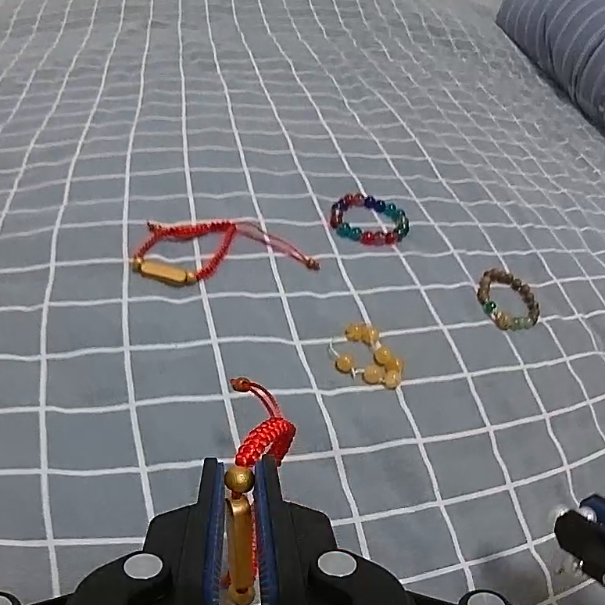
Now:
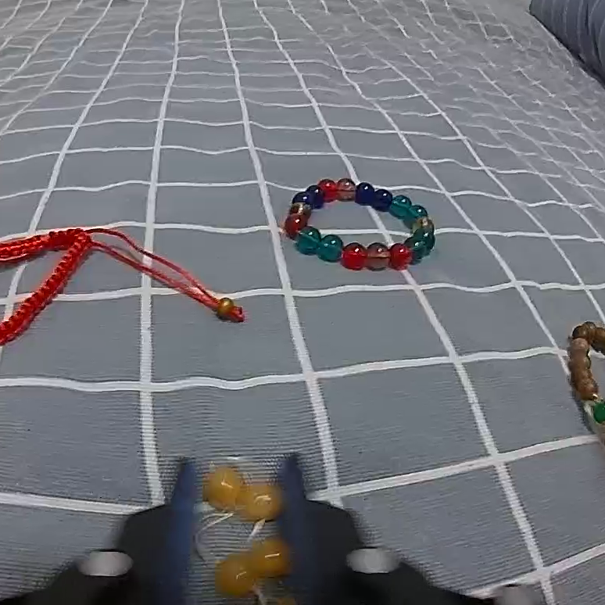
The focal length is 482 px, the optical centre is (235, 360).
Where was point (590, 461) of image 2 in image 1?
[491, 331]
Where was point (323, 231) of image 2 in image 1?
[350, 224]
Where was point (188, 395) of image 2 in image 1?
[302, 299]
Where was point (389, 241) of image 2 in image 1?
[385, 230]
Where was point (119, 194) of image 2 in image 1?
[236, 200]
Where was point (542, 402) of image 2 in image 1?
[465, 305]
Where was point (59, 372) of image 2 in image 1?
[240, 291]
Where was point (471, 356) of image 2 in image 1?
[428, 286]
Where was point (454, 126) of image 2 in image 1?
[423, 148]
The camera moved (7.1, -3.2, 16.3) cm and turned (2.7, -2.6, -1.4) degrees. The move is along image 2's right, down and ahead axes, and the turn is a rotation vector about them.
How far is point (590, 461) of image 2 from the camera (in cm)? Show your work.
Match in image 1: (491, 331)
Lens distortion: too large to triangulate
Depth ~ 12.2 cm
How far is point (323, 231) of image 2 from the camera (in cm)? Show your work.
Match in image 1: (350, 224)
Lens distortion: too large to triangulate
Depth ~ 19.3 cm
